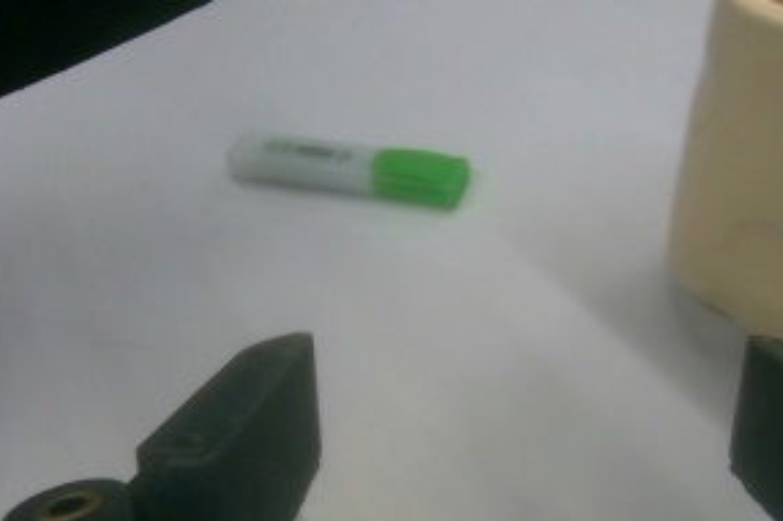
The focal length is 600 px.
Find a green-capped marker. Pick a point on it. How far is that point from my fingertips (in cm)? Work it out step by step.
Where the fingertips would meet: pixel (518, 362), depth ≈ 11.2 cm
Green-capped marker: pixel (410, 175), depth ≈ 26.5 cm
Forward = object depth - fingertip depth = 26.5 - 11.2 = 15.3 cm
Right of the fingertips ≈ -3.6 cm
Down from the fingertips ≈ -7.4 cm
Straight-line distance = sqrt(forward^2 + right^2 + down^2) = sqrt(15.3^2 + (-3.6)^2 + (-7.4)^2) = 17.4 cm
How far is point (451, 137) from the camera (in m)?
0.29
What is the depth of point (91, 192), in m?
0.30
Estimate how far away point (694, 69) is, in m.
0.30
